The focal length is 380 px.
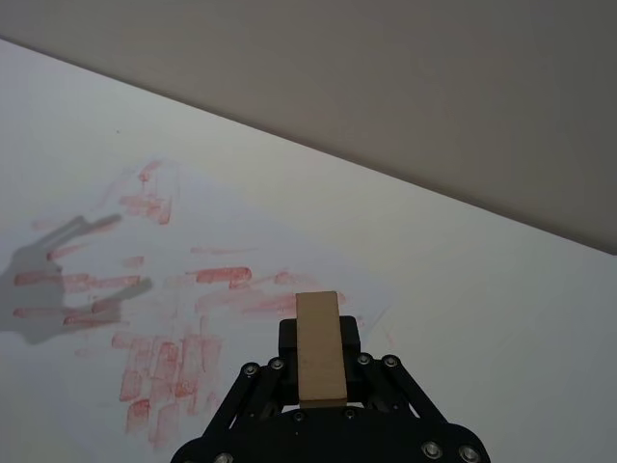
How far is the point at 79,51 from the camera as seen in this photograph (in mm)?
557

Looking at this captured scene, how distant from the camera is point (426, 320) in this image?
274 millimetres

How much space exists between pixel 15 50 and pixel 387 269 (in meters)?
0.686

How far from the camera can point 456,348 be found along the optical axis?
25.9 centimetres

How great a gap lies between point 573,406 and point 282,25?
40.0 centimetres

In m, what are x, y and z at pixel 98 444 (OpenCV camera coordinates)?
(-0.119, 0.119, 0.211)

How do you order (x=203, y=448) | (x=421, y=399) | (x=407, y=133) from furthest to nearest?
(x=407, y=133), (x=421, y=399), (x=203, y=448)

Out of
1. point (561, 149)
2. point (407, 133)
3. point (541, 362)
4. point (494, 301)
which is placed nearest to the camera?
point (541, 362)

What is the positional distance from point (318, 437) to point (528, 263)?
0.928 ft

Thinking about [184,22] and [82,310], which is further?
[184,22]

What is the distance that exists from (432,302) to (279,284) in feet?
0.385

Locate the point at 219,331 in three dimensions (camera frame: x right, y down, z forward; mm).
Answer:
(-63, 69, 262)

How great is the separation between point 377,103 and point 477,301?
0.214 metres

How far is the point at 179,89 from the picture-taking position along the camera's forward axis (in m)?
0.503

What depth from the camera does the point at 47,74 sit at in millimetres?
542

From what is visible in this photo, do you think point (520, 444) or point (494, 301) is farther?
point (494, 301)

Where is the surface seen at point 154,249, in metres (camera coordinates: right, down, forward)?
(-0.130, 0.015, 0.315)

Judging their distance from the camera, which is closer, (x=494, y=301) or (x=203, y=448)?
(x=203, y=448)

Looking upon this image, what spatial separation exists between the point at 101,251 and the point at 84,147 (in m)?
0.172

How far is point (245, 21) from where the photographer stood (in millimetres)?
401

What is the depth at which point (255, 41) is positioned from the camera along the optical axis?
1.342 feet

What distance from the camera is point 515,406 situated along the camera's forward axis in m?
0.231

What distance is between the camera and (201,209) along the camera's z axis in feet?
1.149
